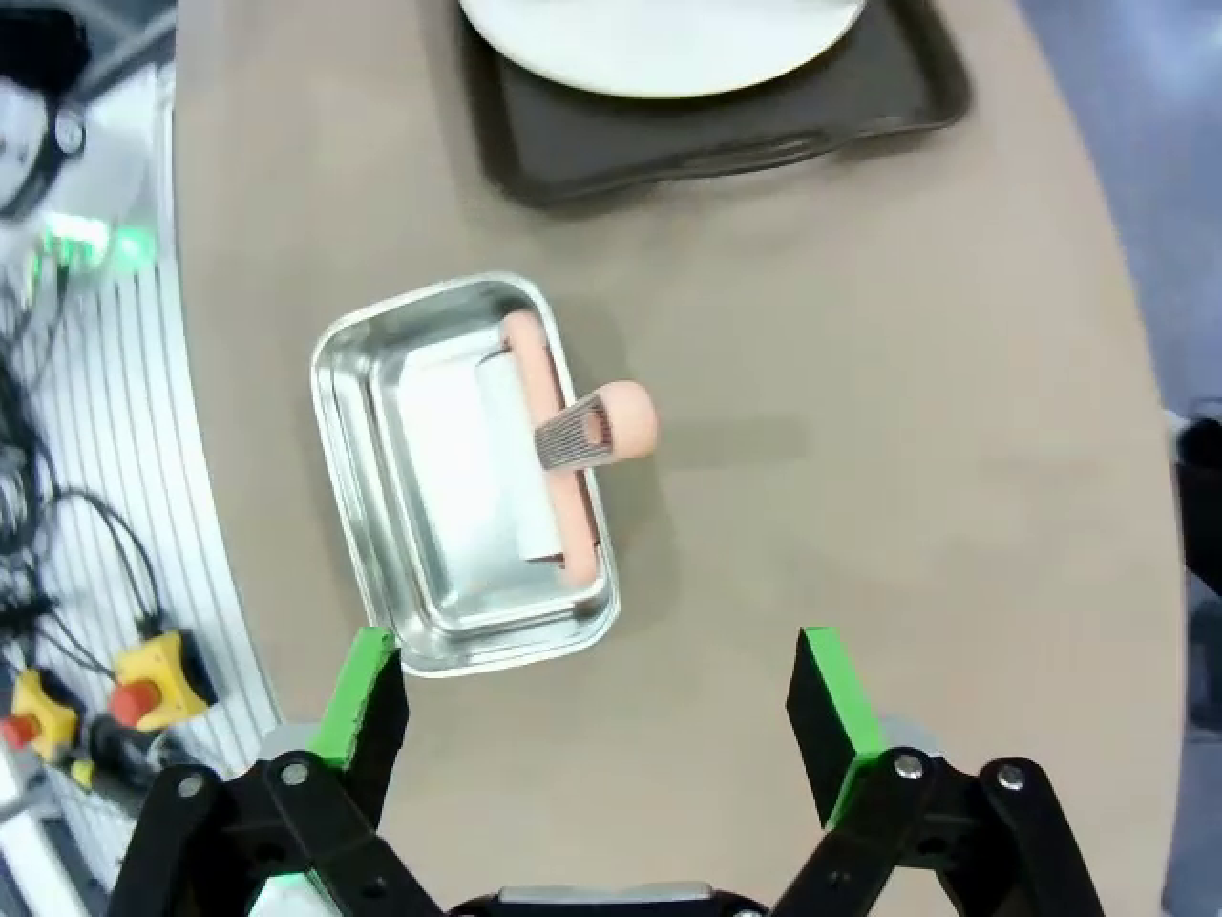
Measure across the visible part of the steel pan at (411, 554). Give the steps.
True size ≈ 18.7 cm
Edge pixels: (416, 290), (512, 668)
Size in the image = sqrt((512 - 416)^2 + (668 - 290)^2) = 390 px
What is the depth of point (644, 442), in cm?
21.1
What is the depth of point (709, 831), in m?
0.372
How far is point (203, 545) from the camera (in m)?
0.551
